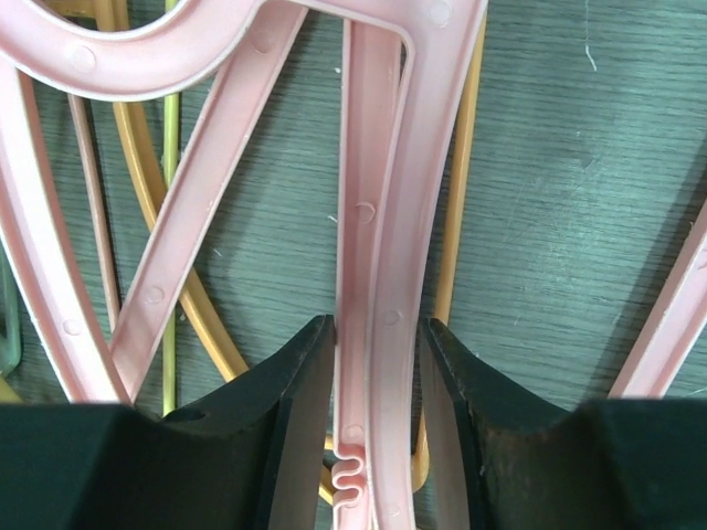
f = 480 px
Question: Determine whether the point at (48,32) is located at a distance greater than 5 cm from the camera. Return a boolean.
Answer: true

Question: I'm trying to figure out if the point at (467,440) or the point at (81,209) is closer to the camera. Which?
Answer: the point at (467,440)

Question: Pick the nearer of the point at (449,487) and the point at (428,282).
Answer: the point at (449,487)

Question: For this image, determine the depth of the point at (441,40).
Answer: 12.3 cm

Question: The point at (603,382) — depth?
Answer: 16.8 cm

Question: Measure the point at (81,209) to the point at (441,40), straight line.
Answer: 14.7 cm

